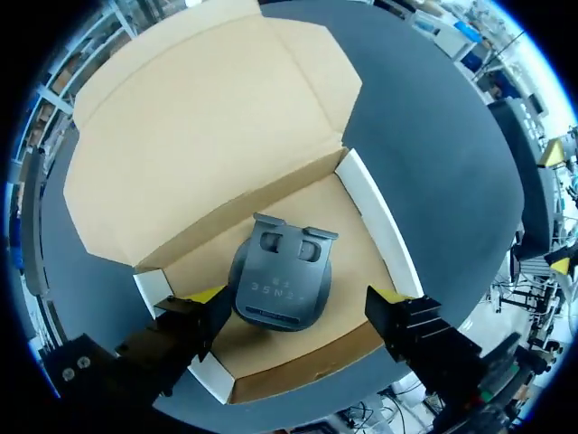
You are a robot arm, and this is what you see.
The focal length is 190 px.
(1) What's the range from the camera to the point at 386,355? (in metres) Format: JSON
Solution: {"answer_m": 0.155}
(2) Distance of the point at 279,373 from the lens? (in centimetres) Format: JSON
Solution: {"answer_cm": 13.9}
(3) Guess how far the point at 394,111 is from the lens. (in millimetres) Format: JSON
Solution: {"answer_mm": 179}
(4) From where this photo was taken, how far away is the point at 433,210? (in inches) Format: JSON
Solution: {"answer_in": 6.7}
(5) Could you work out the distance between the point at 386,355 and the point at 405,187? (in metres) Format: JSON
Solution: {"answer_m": 0.184}
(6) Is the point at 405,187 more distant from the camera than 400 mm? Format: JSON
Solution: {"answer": false}
